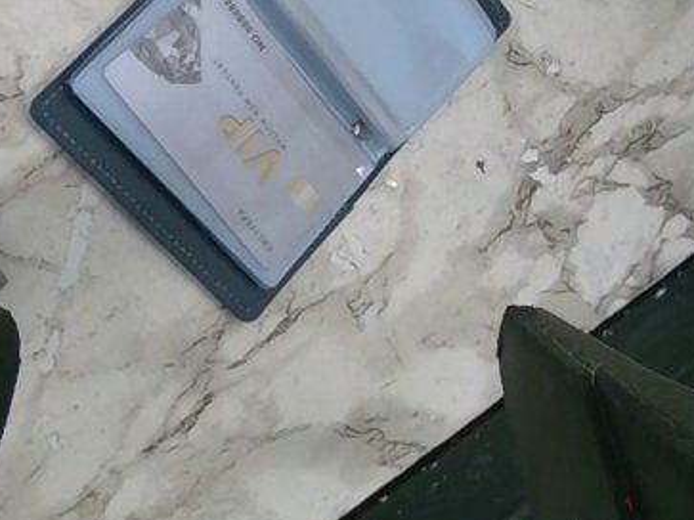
[request] Which is nearest the camera out of the point at (396,238) and the point at (207,226)?
a: the point at (207,226)
b: the point at (396,238)
[reply] a
[request] What's the distance from my viewpoint to the point at (647,178)?
a: 37cm
b: 196cm
c: 65cm
d: 113cm
[reply] a
[request] Is the point at (312,27) in excess of 10cm from the lens?
a: Yes
b: No
[reply] a
[request] I'm trying to figure out if the point at (559,308) or the point at (289,264) is closer to the camera. Which?
a: the point at (559,308)
b: the point at (289,264)
[reply] b
